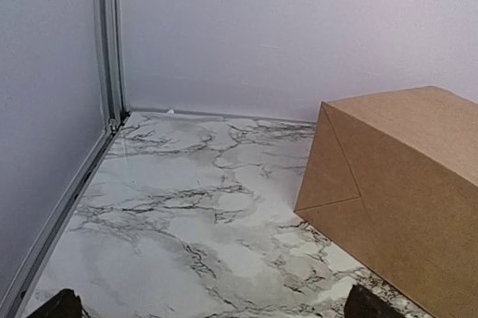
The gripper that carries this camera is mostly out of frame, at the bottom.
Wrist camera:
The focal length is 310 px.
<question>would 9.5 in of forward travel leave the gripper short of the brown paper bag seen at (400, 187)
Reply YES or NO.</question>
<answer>NO</answer>
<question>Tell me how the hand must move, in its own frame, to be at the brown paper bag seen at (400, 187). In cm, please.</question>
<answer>You'd move 13.8 cm right, 2.2 cm down and 10.5 cm forward.</answer>
